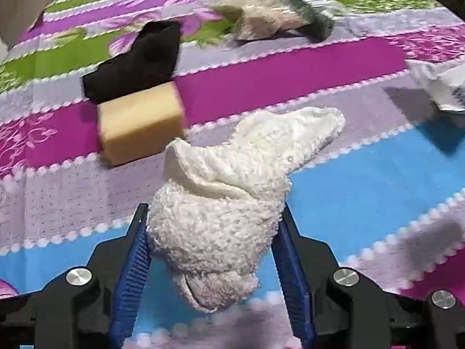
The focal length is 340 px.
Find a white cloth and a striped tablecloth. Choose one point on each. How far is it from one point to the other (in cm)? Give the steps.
White cloth: at (231, 207), depth ≈ 9.8 cm
Striped tablecloth: at (408, 146), depth ≈ 20.1 cm
Difference in the image plane ≈ 12.7 cm
Depth difference = 20.1 - 9.8 = 10.3 cm
Total distance = sqrt(difference in the image plane^2 + depth difference^2) = sqrt(12.7^2 + 10.3^2) = 16.4 cm
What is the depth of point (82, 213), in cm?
17.6
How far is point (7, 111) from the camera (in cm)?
24.9
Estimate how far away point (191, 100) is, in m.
0.25
